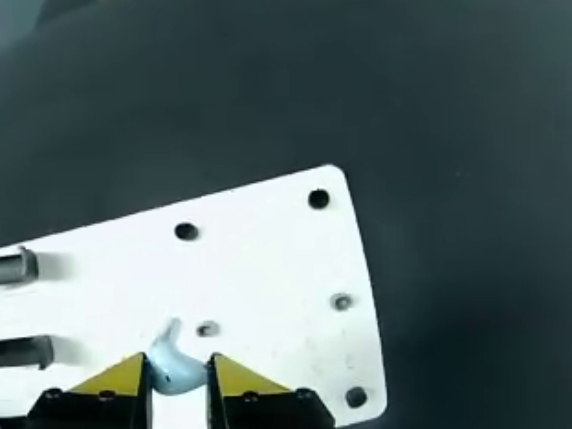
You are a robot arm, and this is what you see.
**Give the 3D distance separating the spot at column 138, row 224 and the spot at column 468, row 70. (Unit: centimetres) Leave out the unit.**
25.5

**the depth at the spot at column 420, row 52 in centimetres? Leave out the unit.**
24.9

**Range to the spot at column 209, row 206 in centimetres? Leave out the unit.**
23.0

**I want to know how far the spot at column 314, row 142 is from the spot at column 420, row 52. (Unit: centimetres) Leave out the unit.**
10.7

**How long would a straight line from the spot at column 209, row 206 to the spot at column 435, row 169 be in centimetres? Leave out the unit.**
14.7

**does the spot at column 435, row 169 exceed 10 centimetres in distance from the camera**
yes

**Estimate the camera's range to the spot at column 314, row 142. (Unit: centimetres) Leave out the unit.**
24.2

